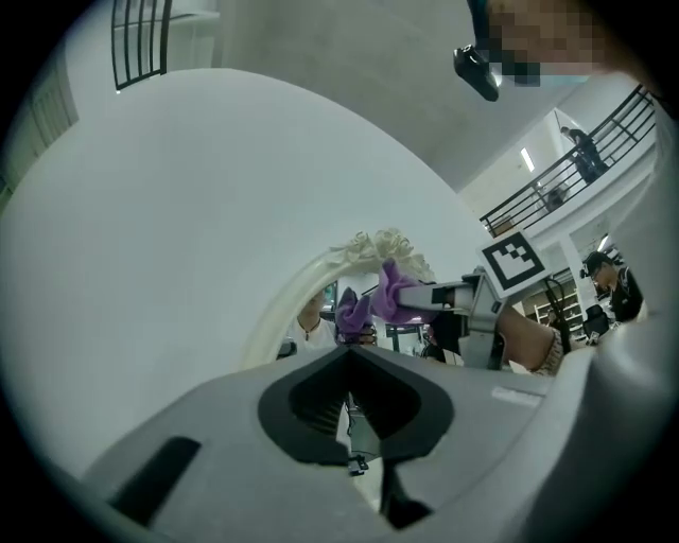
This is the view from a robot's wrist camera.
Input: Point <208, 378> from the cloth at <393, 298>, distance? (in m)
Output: roughly 0.280 metres
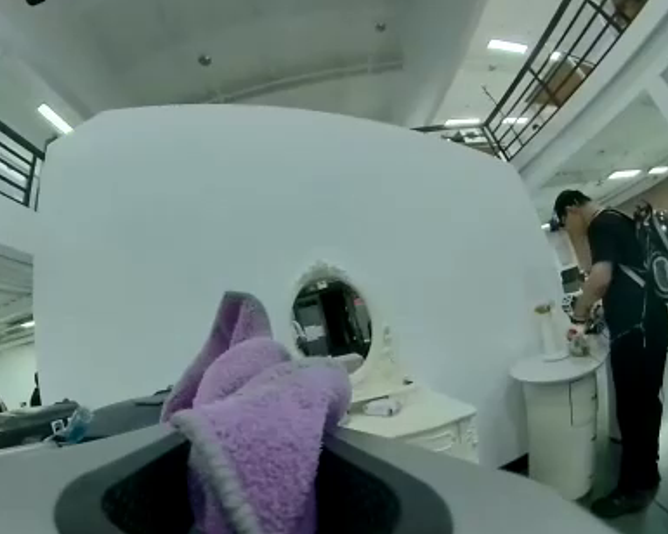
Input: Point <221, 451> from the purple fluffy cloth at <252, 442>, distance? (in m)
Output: roughly 0.010 metres
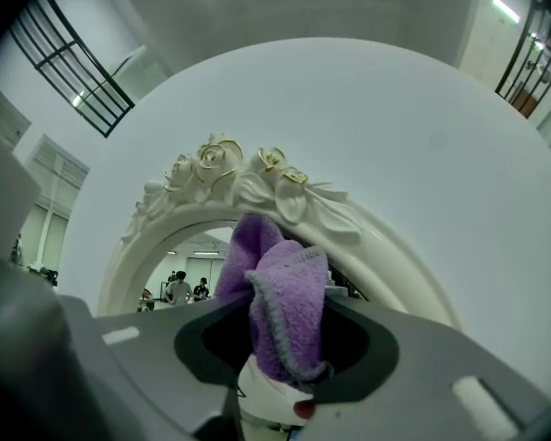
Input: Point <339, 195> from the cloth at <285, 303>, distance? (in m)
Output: roughly 0.084 metres
